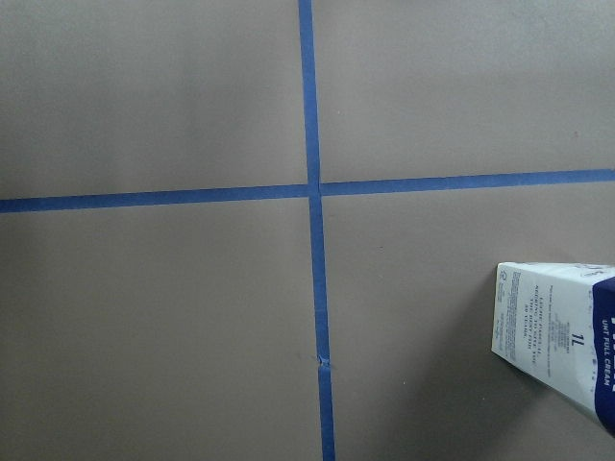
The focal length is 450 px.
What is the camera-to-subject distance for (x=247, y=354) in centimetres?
34.5

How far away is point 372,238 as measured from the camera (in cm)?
34.4

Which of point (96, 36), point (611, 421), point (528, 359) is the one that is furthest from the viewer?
point (96, 36)

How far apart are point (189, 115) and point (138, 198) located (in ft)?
0.240

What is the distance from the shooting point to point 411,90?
34.0cm

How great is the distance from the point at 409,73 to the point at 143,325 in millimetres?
279

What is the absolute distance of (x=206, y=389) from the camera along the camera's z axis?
345mm

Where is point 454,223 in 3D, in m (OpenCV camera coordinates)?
(0.113, -0.008, 0.345)

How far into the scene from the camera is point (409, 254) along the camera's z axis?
345 mm

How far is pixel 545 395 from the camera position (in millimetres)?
352

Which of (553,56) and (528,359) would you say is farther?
(553,56)

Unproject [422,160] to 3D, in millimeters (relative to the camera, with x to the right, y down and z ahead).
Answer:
(88, -55, 342)

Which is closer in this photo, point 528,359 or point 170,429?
point 528,359

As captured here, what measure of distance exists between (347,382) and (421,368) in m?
0.059

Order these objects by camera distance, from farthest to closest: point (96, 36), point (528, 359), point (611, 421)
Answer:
point (96, 36) > point (528, 359) > point (611, 421)

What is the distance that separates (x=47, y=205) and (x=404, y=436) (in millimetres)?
327

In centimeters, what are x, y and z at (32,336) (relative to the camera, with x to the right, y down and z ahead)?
(-21.0, 7.9, 34.0)

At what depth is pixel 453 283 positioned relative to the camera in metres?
0.347

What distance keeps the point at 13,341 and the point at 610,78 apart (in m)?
0.501

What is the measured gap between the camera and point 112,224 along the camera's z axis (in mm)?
338

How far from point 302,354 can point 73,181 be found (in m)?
0.218

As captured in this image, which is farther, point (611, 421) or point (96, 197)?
point (96, 197)

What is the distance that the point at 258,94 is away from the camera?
337 millimetres
